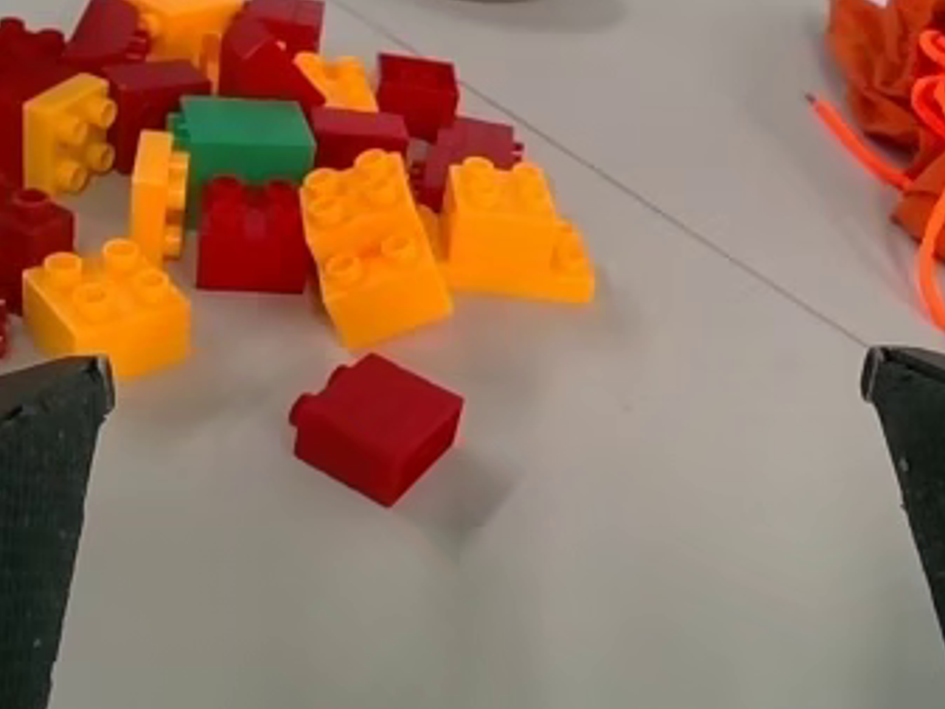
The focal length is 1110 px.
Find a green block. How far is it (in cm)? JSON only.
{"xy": [250, 141], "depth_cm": 33.1}
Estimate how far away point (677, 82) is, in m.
0.531
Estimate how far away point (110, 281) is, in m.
0.277
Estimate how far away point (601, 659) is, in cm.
23.5
